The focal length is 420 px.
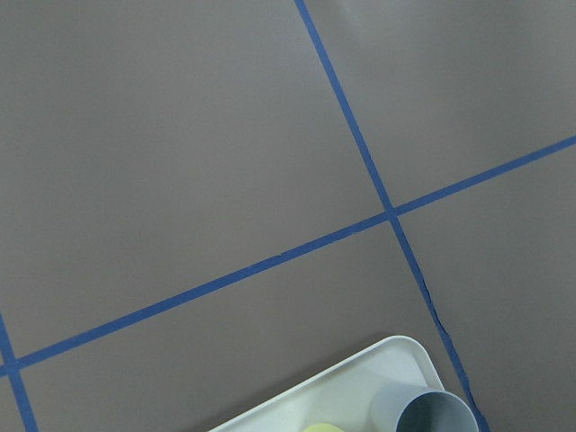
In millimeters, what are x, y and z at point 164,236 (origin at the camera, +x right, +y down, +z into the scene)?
(-125, 18, 421)

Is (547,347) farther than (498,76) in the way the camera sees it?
No

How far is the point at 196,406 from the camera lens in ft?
1.306

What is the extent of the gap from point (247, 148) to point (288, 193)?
6.6 cm

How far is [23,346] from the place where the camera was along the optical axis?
38.5 centimetres

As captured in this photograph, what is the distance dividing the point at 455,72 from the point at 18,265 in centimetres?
52.0

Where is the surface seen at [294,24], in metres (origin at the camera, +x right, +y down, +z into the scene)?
(0.007, -0.224, 0.483)

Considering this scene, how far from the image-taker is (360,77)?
0.484 metres

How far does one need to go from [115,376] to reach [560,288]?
0.484 meters

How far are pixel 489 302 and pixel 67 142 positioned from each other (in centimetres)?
47.6

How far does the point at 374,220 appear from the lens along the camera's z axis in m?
0.457

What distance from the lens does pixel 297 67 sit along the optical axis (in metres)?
0.474

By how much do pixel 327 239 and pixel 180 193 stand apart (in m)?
0.160

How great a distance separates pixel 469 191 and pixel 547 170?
108mm

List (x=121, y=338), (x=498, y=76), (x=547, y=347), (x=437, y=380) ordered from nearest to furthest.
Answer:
(x=121, y=338), (x=437, y=380), (x=547, y=347), (x=498, y=76)

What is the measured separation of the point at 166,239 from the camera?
42.0cm

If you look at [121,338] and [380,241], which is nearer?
[121,338]

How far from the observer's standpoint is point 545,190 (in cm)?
49.5

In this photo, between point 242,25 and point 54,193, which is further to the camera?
point 242,25

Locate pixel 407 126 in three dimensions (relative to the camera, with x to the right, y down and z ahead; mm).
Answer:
(137, -106, 482)

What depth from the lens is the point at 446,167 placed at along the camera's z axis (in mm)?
481

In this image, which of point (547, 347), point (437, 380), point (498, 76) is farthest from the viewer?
point (498, 76)

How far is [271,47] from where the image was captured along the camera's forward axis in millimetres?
473
